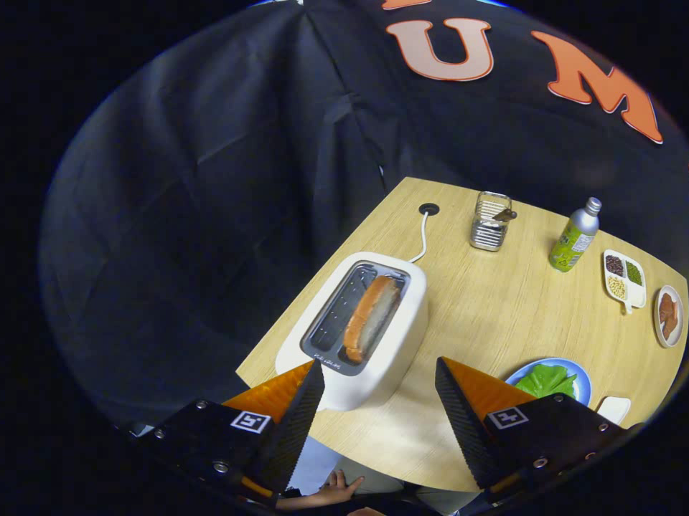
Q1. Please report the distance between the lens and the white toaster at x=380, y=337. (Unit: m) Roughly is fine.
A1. around 0.22 m

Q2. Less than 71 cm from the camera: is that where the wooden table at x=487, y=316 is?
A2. yes

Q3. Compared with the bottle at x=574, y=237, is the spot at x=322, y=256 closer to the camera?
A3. no

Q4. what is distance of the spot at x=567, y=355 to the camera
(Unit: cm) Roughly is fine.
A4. around 23 cm

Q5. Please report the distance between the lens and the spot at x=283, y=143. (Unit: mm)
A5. around 731 mm

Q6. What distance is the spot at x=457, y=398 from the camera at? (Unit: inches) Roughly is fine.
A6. around 3 in

